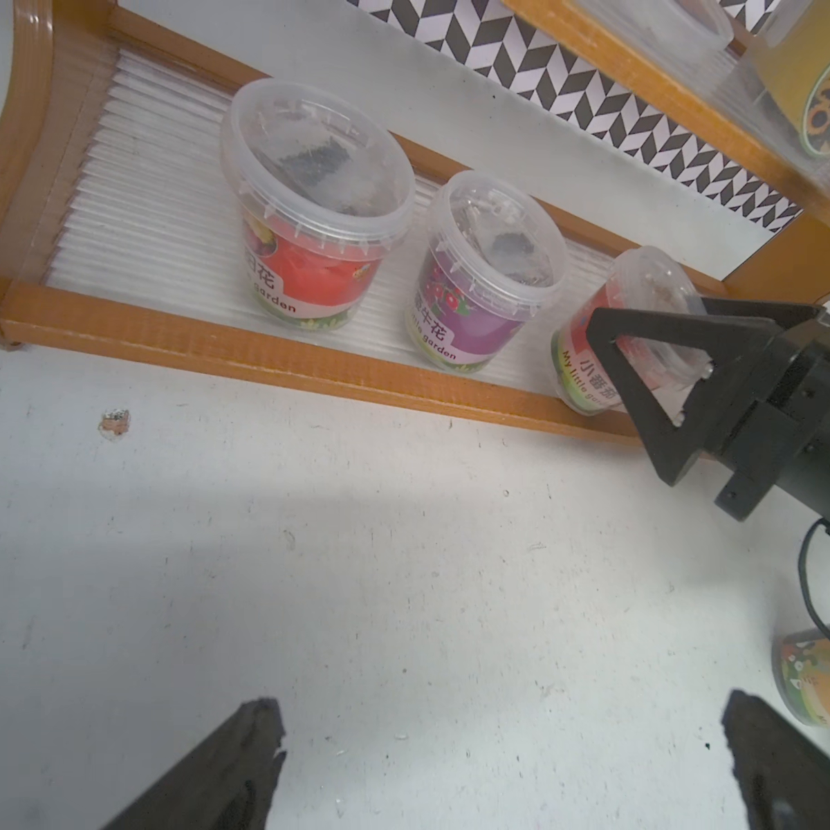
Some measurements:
Measured against the claw, the seed container @ 579,373 lies right.
Along the gripper's pointing direction, the seed container @ 579,373 lies ahead of the fingertips by nineteen centimetres.
